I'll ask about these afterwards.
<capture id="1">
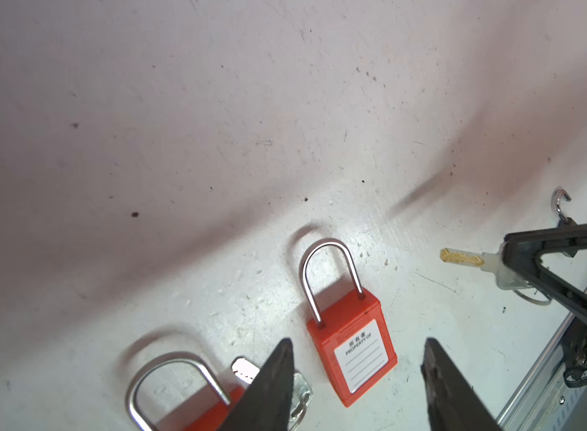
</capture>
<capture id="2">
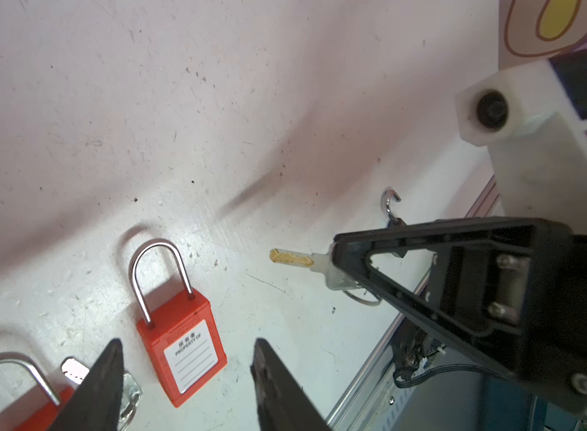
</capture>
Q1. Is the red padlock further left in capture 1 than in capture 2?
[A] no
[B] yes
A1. A

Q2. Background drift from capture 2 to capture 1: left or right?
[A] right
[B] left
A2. A

